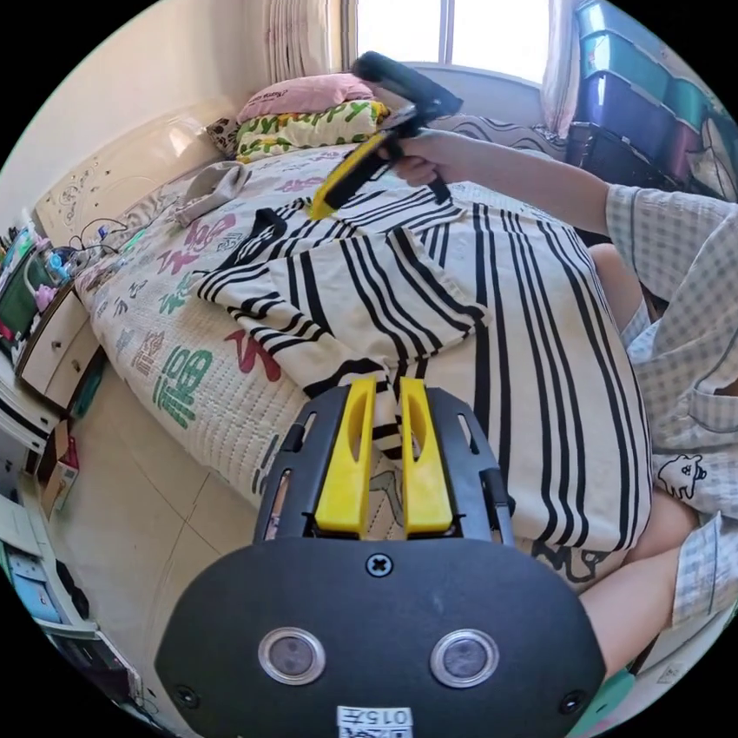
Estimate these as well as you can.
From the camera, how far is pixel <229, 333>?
0.271 m
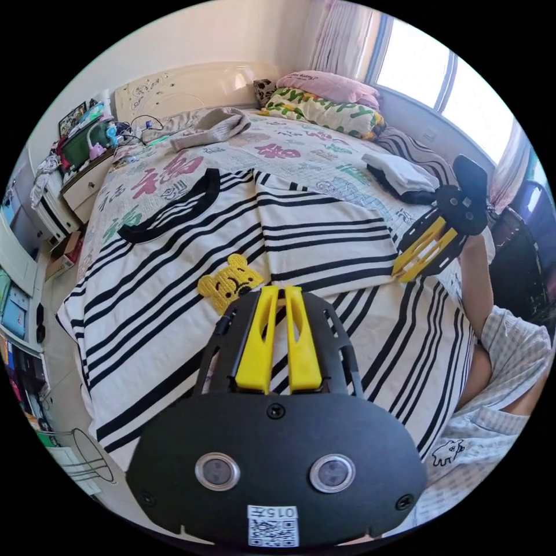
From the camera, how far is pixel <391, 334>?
0.177 m
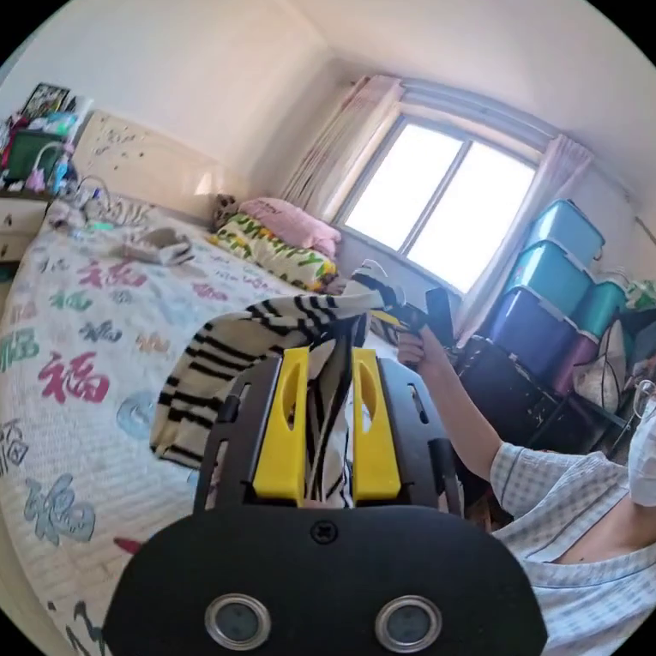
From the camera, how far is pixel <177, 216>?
1.738 m
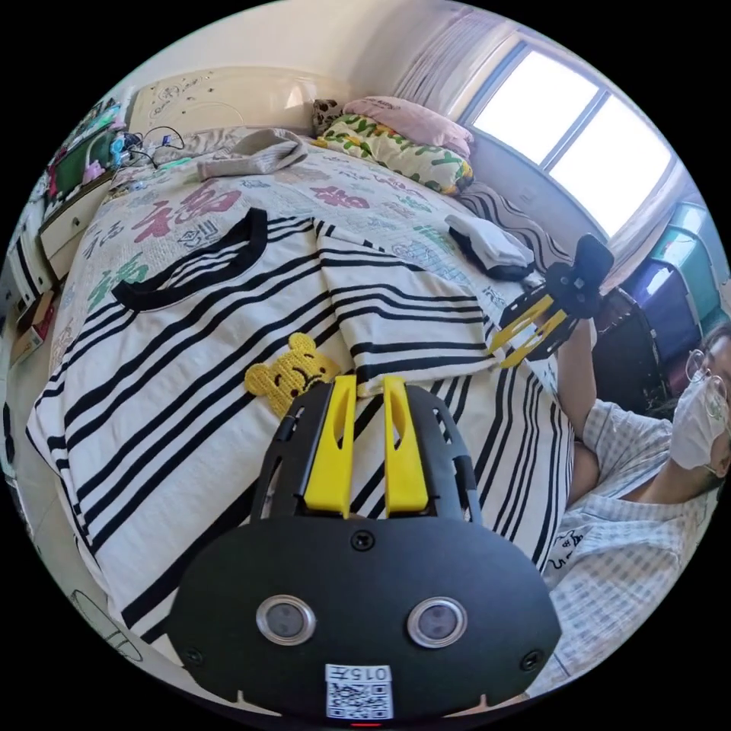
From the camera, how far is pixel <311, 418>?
0.089 m
